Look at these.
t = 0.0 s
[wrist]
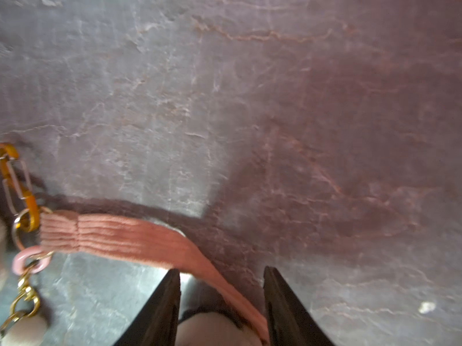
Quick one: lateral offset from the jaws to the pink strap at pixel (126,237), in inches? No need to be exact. Left: 2 inches.
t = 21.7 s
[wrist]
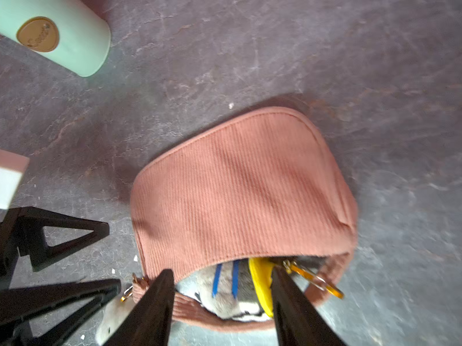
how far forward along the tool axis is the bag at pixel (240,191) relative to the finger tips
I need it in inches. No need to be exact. 4 inches.
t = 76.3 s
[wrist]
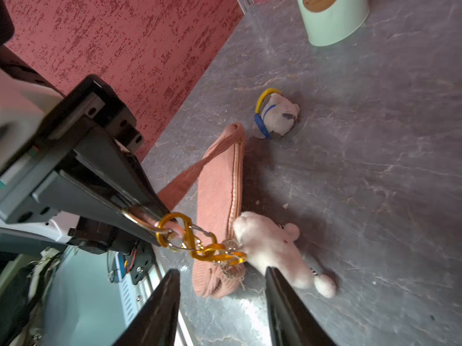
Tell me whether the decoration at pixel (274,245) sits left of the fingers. No.
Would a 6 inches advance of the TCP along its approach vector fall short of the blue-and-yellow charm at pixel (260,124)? Yes.
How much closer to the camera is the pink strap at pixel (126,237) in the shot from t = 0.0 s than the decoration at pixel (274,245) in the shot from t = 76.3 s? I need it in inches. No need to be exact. 3 inches.
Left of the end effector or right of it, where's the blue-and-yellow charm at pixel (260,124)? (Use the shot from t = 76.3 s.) Right.
